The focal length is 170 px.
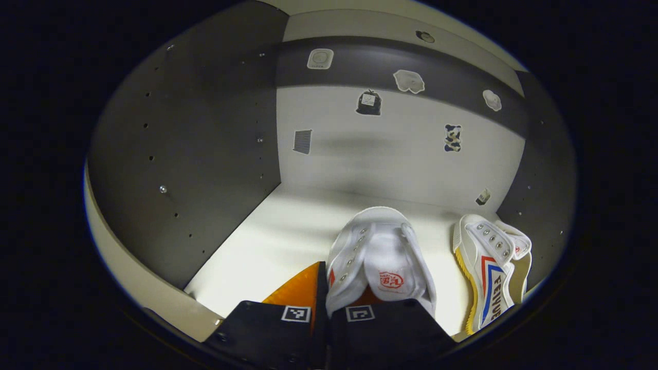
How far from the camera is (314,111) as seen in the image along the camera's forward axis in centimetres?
22.9

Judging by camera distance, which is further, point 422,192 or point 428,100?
point 422,192

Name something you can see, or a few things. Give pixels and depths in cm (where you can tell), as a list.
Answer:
- white shoe (379, 259)
- pale shelf (267, 241): 19.2 cm
- shoe cabinet (185, 154)

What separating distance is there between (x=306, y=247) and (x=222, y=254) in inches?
4.39

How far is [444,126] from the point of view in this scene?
0.625ft

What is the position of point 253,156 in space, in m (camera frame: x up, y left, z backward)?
(0.051, 0.108, -0.219)

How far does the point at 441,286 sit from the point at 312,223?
0.20m

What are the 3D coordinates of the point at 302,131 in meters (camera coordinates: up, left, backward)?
(0.104, 0.043, -0.256)

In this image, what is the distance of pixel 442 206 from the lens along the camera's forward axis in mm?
278

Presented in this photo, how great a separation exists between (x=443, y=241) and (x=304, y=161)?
0.28 m

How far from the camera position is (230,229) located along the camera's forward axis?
0.19 m

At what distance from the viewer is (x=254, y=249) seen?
6.98 inches

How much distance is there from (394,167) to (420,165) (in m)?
0.05

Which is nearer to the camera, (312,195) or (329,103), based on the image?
(329,103)

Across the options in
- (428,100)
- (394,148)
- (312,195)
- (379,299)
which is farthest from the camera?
(312,195)

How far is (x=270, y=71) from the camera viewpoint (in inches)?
7.18

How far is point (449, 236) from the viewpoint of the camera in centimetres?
19.8

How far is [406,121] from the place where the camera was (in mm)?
205
